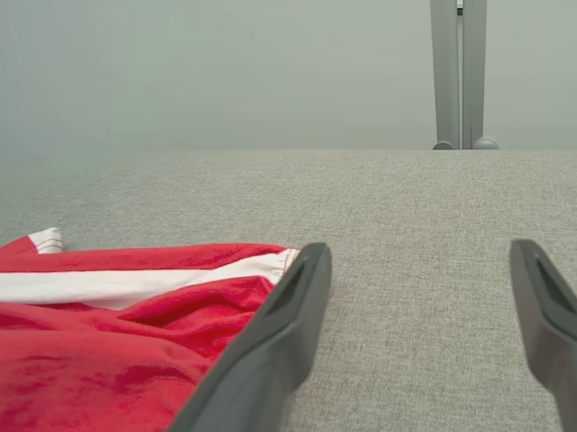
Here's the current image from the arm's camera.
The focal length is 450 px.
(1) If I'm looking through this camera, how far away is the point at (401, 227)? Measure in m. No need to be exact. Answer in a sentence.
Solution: It's 0.29 m away.
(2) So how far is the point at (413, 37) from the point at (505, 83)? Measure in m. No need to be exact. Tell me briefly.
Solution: Somewhere around 0.15 m.
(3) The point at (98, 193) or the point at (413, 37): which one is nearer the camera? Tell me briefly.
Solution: Should be the point at (98, 193).
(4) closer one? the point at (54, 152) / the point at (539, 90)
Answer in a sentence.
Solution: The point at (539, 90) is the nearer one.
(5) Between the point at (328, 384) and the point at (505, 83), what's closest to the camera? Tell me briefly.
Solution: Closer: the point at (328, 384)
